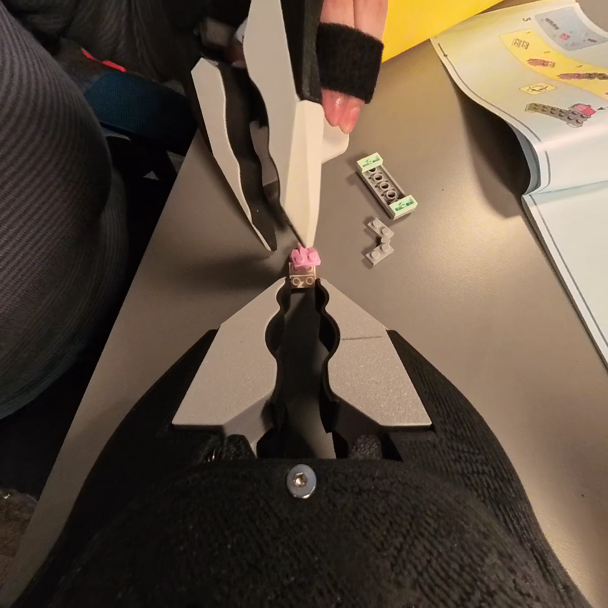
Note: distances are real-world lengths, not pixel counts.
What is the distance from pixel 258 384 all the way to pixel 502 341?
0.14 m

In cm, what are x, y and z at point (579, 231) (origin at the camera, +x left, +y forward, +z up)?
(-16.5, 15.2, 4.4)

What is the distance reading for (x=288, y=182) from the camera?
0.399 ft

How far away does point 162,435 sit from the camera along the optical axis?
0.203ft

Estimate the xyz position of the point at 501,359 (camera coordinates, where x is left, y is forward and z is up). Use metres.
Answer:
(-0.105, 0.135, -0.030)

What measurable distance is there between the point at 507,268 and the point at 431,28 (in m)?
0.21

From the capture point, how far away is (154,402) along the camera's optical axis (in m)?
0.07

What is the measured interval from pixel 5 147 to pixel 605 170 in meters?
0.35

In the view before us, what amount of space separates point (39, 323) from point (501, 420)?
30.1 cm

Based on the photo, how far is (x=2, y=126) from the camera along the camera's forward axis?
144 millimetres

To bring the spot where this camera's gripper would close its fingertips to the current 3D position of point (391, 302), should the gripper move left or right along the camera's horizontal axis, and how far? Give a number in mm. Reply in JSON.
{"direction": "right", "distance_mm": 51}

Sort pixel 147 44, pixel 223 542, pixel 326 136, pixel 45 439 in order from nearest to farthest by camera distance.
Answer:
pixel 223 542
pixel 326 136
pixel 147 44
pixel 45 439

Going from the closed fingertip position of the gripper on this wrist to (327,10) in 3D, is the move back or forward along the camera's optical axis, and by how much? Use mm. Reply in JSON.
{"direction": "back", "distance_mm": 43}

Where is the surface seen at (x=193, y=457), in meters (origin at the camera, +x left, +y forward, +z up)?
(0.025, 0.058, -0.035)

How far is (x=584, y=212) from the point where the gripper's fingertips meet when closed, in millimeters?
176

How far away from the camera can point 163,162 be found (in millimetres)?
404

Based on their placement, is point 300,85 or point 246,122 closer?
point 300,85

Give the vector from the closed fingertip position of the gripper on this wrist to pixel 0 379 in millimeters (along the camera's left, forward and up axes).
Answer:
(222, 33, -69)

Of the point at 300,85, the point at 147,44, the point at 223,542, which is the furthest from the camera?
the point at 147,44

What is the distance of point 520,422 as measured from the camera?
0.413 feet

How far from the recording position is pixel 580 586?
0.11 m

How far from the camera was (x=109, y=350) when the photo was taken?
0.15 metres

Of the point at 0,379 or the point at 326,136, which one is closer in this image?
the point at 326,136

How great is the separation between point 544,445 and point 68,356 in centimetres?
35.8

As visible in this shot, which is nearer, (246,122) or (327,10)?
(327,10)

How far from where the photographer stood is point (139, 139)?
13.78 inches

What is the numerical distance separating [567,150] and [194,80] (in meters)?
0.21
